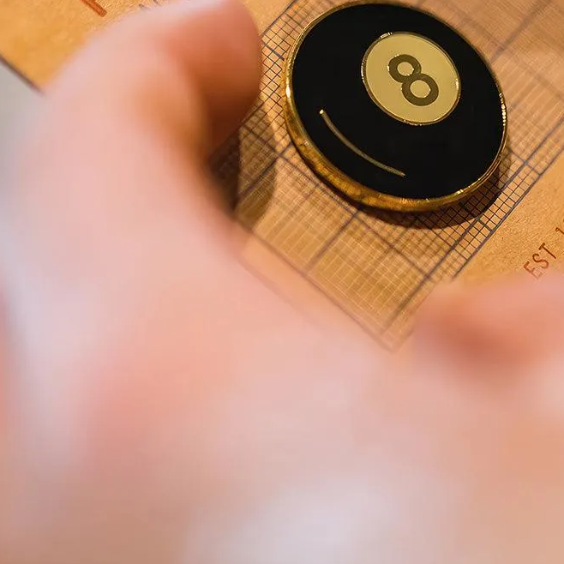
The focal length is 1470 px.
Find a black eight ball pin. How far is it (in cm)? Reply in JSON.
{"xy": [393, 105], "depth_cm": 15.5}
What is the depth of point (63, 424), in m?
0.124
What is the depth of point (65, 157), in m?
0.131
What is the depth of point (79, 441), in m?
0.124
